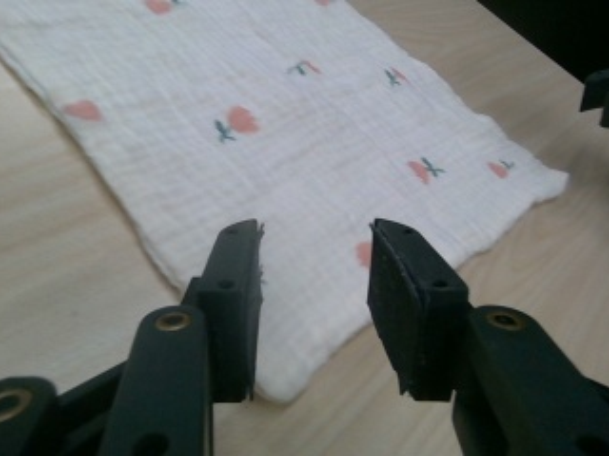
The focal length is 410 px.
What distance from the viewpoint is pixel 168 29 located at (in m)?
0.234

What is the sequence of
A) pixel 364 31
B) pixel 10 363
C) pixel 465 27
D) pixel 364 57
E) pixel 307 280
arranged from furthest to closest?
pixel 465 27, pixel 364 31, pixel 364 57, pixel 307 280, pixel 10 363

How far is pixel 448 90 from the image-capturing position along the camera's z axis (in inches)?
13.07

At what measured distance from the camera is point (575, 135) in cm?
38.6

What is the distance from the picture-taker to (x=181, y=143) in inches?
7.36

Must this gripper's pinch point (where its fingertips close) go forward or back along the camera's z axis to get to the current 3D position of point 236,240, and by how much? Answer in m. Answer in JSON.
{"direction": "back", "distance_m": 0.022}

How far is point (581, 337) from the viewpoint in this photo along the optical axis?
22.4 cm

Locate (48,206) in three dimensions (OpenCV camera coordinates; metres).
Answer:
(-0.093, -0.008, 0.143)

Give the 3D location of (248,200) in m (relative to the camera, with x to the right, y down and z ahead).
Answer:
(-0.025, -0.012, 0.184)

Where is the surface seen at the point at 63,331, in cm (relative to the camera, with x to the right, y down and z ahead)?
(-7.5, 3.2, 12.3)

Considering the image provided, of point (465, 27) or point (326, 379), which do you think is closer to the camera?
point (326, 379)

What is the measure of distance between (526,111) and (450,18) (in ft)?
0.471

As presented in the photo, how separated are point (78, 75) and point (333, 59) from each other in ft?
0.555

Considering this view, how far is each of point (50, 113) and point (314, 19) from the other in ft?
0.713

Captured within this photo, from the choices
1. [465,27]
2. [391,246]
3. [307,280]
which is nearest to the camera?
[391,246]

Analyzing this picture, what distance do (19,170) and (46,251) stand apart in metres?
0.037

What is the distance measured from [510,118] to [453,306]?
33.2 centimetres

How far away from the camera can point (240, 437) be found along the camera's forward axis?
0.420 feet

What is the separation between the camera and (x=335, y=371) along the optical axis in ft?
0.506

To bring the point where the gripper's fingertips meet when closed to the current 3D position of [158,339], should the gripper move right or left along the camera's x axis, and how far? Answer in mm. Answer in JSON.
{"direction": "left", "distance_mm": 25}

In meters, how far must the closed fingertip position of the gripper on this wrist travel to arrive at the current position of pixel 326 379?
0.061

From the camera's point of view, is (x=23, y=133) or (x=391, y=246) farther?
(x=23, y=133)

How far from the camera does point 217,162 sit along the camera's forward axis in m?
0.190

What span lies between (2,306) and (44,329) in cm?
1.4

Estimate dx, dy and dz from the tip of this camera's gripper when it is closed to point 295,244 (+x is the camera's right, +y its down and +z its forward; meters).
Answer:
(-0.006, 0.000, 0.067)

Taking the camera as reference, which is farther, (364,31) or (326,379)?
(364,31)

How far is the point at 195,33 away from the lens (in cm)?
24.2
